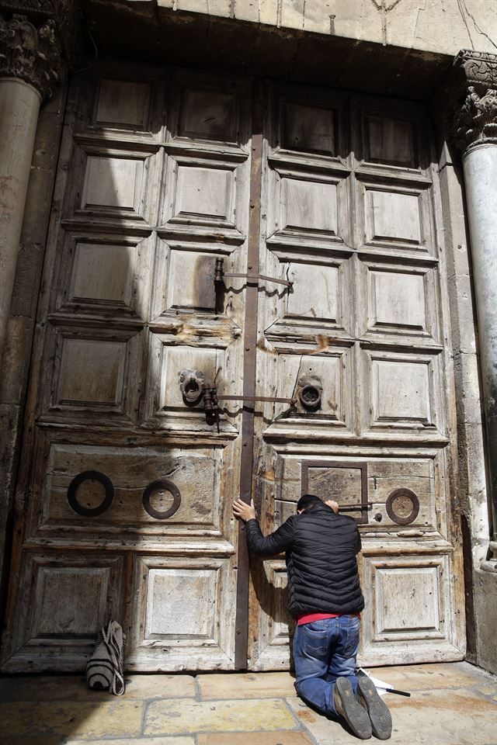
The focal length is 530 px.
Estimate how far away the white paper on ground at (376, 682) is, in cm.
314.5
